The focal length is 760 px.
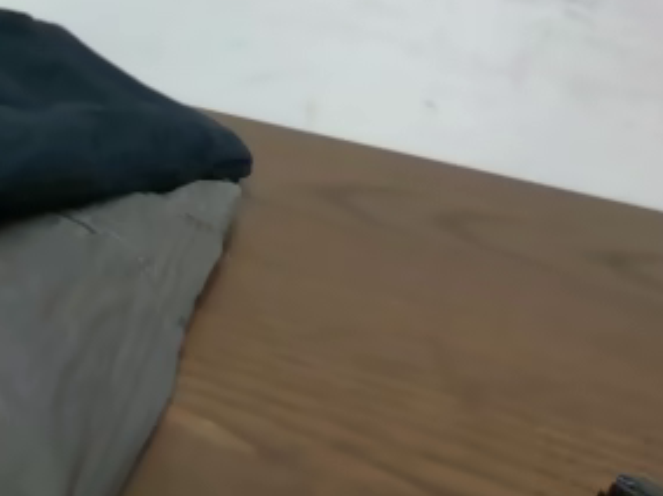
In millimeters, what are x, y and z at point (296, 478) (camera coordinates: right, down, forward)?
(-15, 95, 314)

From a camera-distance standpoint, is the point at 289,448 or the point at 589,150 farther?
the point at 589,150

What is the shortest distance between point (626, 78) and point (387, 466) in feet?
1.25

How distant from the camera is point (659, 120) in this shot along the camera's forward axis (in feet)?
1.95

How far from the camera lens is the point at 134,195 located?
384 millimetres

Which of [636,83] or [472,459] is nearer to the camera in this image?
[472,459]

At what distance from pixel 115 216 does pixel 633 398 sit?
0.919ft

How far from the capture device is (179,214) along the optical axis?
40.2 centimetres

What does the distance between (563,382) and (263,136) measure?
0.30 m

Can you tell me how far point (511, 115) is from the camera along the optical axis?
60.2cm

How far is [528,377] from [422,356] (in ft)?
0.18

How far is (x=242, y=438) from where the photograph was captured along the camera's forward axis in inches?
12.81

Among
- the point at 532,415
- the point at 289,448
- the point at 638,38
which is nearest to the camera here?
the point at 289,448

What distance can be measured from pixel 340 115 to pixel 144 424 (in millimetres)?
366

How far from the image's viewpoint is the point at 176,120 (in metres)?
0.43

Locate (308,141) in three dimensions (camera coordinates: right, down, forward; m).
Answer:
(-0.021, -0.084, 0.605)

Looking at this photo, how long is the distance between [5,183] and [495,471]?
241mm

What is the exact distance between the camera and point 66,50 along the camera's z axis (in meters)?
0.49

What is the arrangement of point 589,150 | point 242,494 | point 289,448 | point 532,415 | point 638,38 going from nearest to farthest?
point 242,494
point 289,448
point 532,415
point 638,38
point 589,150

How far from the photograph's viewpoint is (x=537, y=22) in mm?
566

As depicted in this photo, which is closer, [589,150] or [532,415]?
[532,415]

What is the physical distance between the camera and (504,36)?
0.57 meters

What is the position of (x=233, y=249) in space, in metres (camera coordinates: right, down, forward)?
(-0.060, 0.001, 0.449)
